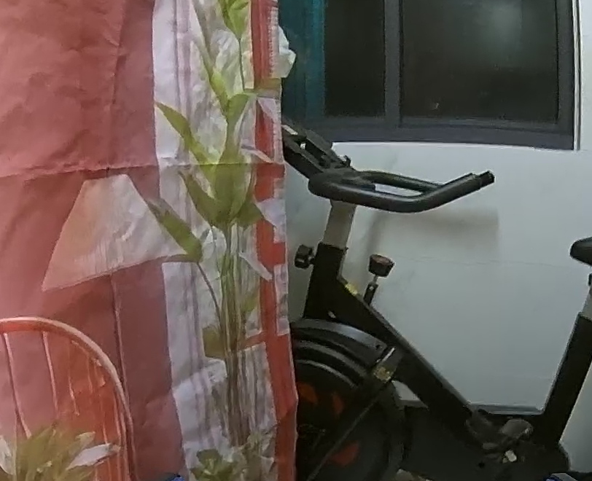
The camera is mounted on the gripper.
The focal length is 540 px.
what's the gap in depth from point x=176, y=43 to point x=555, y=67
(a) 0.16 m
(b) 0.57 m
(c) 0.31 m
(d) 1.07 m
b

Is point x=342, y=87 further away from the camera than point x=363, y=310?
(a) No
(b) Yes
b

How far away does point x=154, y=227 sit from the point where this was shot?
(a) 0.75 m
(b) 1.13 m
a

What's the range from the camera to point x=470, y=466?
(a) 0.26 m
(b) 0.55 m
(c) 1.17 m
c

How far does point x=410, y=65 lie from the point of view of this shot?
(a) 1.51 m
(b) 3.22 m
a

distance point x=470, y=466 and point x=154, y=227
(a) 0.50 m
(b) 1.69 m
(c) 0.27 m
(d) 0.92 m
d

